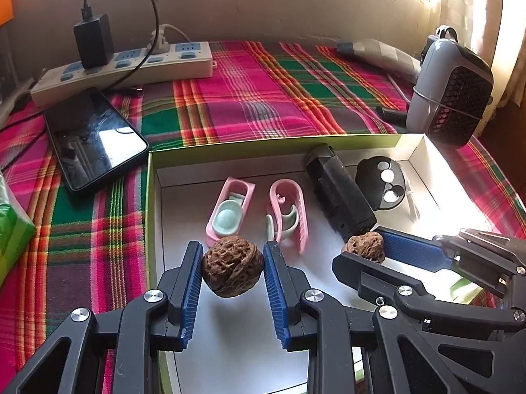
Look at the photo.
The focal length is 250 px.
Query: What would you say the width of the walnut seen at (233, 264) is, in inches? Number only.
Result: 1.1
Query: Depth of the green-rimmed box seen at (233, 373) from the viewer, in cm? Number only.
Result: 10.0
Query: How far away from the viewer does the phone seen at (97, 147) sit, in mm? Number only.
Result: 188
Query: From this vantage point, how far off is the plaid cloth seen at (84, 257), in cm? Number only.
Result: 13.6
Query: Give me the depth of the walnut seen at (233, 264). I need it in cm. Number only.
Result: 10.5
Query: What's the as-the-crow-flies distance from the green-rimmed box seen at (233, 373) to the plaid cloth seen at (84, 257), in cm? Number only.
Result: 11.5
